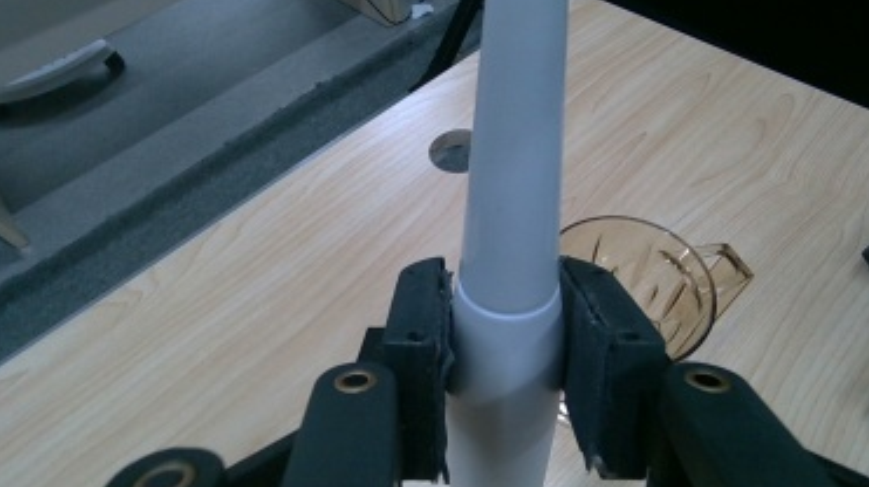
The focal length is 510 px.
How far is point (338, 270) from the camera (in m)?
0.357
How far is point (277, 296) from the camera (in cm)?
34.9
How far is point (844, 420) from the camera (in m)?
0.275
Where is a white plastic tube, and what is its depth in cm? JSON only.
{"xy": [502, 401], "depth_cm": 9.4}
